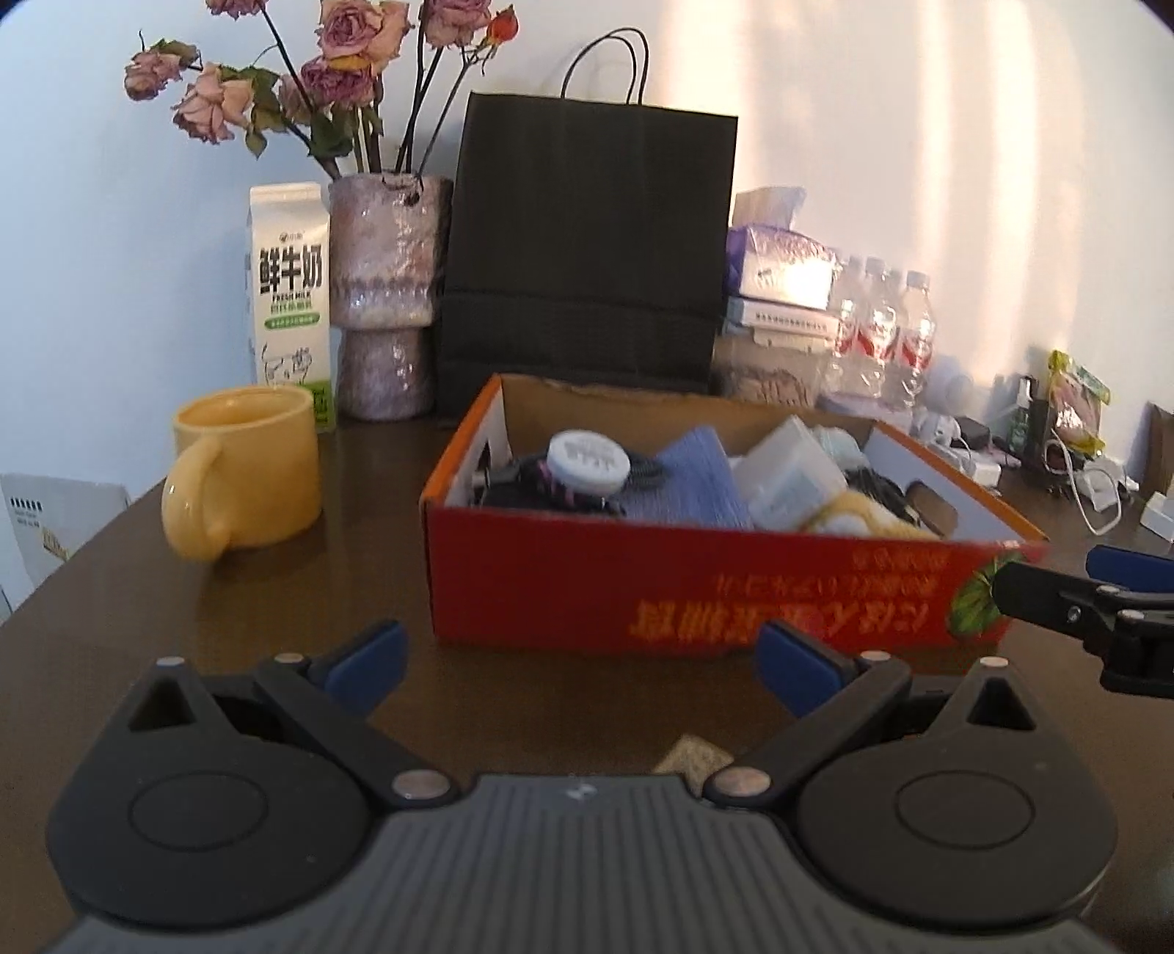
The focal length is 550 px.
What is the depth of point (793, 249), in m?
0.44
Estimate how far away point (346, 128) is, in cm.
38.4
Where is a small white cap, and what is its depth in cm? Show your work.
Location: (585, 461)
Edges: (548, 454), (630, 471)
Size in the image = sqrt((630 - 548)^2 + (471 - 454)^2) = 84 px
Physical size: about 4.0 cm
Depth = focal length * physical size / size in the image = 550 * 4.0 / 84 = 26.2 cm
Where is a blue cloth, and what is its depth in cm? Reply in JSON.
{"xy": [698, 494], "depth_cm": 30.6}
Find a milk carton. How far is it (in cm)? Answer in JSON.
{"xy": [287, 216], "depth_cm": 38.2}
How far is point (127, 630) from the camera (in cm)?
19.9
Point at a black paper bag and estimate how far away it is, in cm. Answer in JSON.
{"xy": [588, 213], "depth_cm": 45.0}
